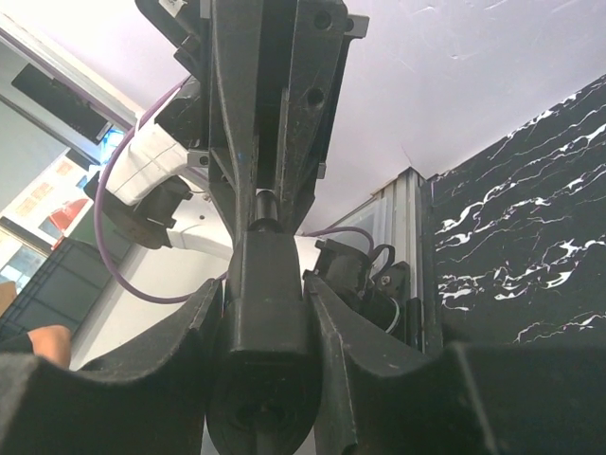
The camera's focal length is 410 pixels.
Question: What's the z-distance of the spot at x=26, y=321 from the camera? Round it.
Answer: Depth: 1.91 m.

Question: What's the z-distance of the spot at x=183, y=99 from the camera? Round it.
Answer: Depth: 0.31 m.

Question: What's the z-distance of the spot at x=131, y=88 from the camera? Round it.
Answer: Depth: 0.73 m.

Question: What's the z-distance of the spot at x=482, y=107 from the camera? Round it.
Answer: Depth: 0.67 m.

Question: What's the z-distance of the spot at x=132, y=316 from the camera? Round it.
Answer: Depth: 2.12 m.

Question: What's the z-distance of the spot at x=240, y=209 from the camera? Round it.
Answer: Depth: 0.17 m.

